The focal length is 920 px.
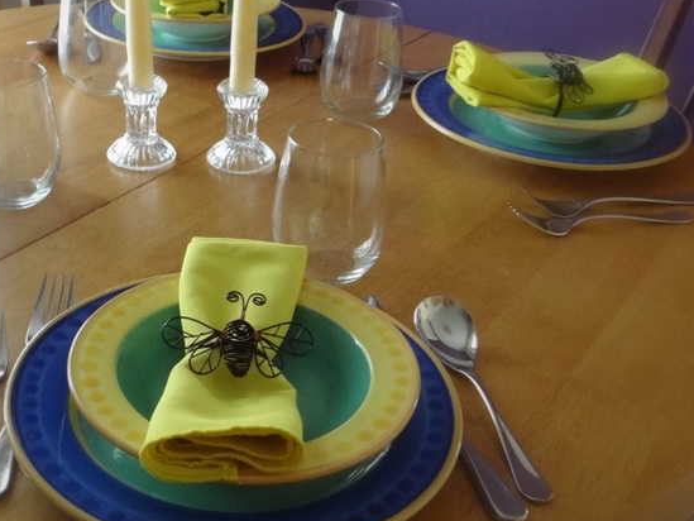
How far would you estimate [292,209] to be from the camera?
746mm

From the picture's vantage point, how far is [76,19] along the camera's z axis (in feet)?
3.13

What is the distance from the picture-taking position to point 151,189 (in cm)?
91

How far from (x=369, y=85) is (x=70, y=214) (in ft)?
1.24

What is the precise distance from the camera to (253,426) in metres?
0.51

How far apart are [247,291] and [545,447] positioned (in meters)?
0.23

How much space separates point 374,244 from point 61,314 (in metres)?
0.26

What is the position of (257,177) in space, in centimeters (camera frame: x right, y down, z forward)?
(-9, -9, 94)

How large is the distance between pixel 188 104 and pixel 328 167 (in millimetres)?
449

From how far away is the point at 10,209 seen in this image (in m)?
0.84

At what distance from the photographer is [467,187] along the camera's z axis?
38.3 inches

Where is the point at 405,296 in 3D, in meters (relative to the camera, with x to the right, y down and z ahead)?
(0.05, 0.03, 0.79)

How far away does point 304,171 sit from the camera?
0.71m

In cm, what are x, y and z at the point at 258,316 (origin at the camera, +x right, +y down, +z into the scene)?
(-6, 4, 64)

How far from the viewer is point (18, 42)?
120 centimetres

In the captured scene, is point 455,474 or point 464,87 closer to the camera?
point 455,474

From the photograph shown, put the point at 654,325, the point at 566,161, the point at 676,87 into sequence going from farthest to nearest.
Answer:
the point at 676,87, the point at 566,161, the point at 654,325

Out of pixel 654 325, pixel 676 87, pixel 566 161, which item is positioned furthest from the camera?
pixel 676 87

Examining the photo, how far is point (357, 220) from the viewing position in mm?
738

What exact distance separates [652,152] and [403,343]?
0.51 metres

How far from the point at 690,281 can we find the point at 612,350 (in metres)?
0.15

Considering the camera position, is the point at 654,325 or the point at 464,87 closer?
the point at 654,325
